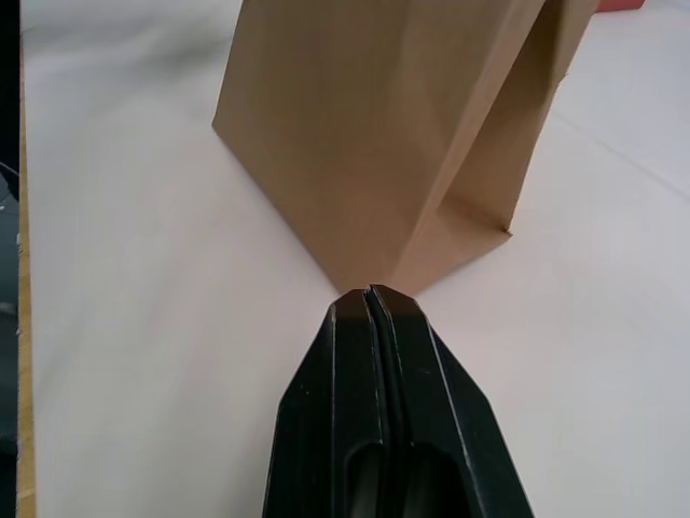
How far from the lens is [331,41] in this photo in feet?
0.572

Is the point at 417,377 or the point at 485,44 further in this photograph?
the point at 485,44

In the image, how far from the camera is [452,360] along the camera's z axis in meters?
0.068

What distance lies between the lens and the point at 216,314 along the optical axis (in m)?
0.192

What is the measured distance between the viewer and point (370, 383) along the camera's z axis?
62 millimetres

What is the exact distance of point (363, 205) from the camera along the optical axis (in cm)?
18.1

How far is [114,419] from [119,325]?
4.3 centimetres

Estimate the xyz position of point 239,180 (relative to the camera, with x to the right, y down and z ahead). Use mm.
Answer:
(-59, -46, 253)

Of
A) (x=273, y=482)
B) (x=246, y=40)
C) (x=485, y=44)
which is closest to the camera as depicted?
(x=273, y=482)

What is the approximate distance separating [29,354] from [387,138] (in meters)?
0.171

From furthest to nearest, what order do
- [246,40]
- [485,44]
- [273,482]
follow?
[246,40] > [485,44] > [273,482]

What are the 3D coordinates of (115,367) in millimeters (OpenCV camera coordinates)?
(-91, 45, 172)

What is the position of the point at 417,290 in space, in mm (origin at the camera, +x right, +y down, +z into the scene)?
(38, 16, 207)

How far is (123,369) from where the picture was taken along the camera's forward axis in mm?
171

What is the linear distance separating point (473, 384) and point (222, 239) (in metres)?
0.180

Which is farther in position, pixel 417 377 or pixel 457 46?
pixel 457 46

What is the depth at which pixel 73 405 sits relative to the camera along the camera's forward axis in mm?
160

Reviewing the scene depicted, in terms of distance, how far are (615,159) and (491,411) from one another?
1.124 feet

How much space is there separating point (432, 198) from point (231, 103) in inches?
6.34

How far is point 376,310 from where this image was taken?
0.258 feet

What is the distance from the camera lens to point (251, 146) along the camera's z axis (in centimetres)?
25.1

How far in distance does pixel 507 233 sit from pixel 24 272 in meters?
0.254

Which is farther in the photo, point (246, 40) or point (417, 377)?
point (246, 40)
